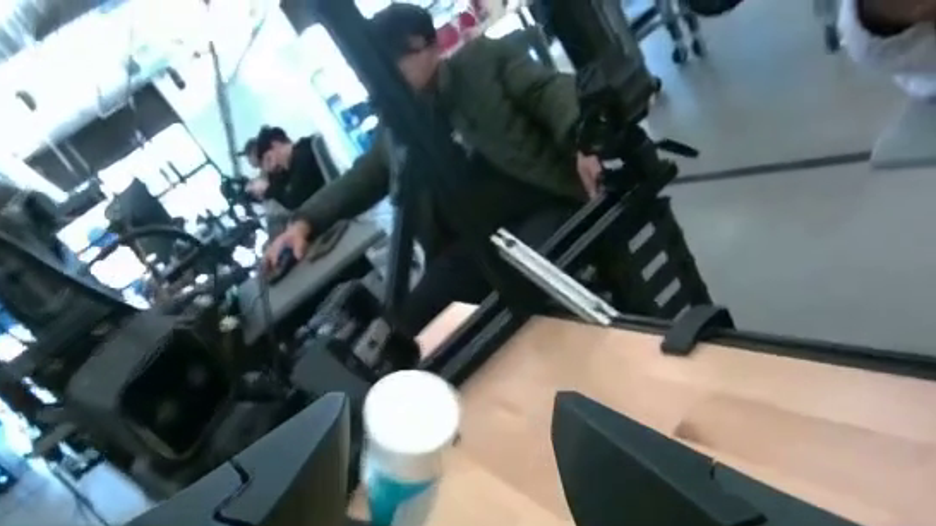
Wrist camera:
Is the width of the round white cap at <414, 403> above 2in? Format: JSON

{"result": false}

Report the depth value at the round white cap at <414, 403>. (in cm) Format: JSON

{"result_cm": 13.1}

